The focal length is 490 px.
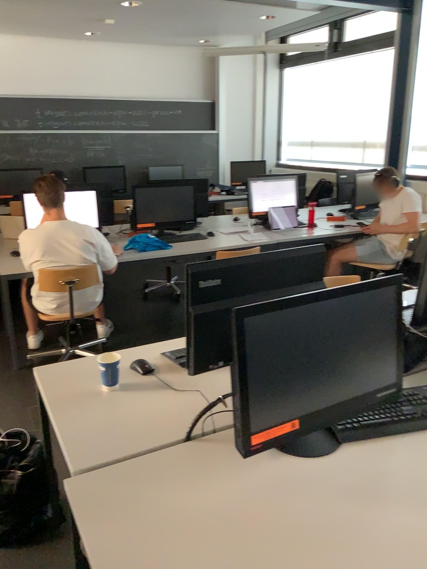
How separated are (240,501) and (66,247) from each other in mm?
2235

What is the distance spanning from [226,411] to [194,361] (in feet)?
0.66

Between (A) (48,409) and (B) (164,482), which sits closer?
(B) (164,482)

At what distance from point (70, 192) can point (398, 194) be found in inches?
111

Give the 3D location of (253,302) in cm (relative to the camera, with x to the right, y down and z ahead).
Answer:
(11, 5, 128)

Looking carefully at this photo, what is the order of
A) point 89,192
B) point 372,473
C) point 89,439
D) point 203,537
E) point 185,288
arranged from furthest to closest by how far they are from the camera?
point 89,192
point 185,288
point 89,439
point 372,473
point 203,537

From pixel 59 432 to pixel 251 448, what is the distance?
0.58 metres

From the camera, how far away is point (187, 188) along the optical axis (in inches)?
184

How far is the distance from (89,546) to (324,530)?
522 millimetres

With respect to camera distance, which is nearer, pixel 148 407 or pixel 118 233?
pixel 148 407

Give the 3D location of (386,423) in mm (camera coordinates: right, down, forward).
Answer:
(524, 421, 1483)

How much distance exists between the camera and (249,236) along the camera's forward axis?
4313 millimetres

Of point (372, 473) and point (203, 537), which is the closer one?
point (203, 537)

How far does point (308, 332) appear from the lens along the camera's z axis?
130cm

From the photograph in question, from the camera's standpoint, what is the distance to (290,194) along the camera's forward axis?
483 cm

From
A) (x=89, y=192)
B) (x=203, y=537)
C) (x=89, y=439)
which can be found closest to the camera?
(x=203, y=537)

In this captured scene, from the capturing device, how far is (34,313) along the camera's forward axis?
3324 mm

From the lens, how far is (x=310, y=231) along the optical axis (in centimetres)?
447

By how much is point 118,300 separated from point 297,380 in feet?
12.0

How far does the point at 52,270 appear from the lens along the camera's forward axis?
3.08 meters

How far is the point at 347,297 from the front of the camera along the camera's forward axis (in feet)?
4.44

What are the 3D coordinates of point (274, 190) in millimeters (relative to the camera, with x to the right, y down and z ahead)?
(593, -917, 4736)

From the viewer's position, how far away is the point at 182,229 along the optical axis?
4382 millimetres
